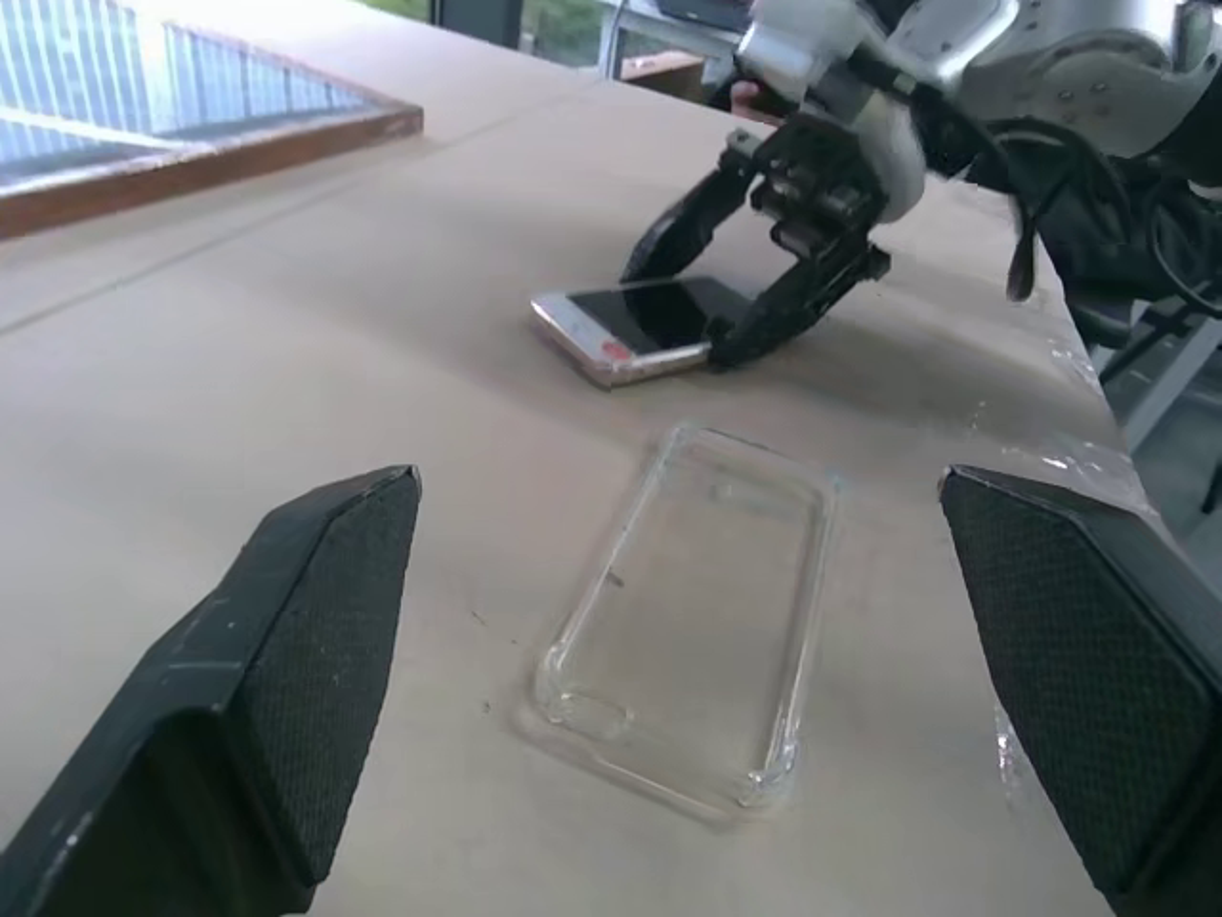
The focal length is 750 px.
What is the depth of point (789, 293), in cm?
27.7
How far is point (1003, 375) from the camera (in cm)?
32.4
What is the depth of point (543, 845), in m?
0.129
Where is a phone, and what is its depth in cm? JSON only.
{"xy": [638, 319], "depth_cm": 28.1}
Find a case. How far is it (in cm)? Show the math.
Location: (688, 621)
Edges: (592, 572), (809, 667)
Size in the image = sqrt((809 - 592)^2 + (667 - 572)^2) = 237 px
Physical size: about 5.6 cm
Depth = focal length * physical size / size in the image = 750 * 5.6 / 237 = 17.7 cm
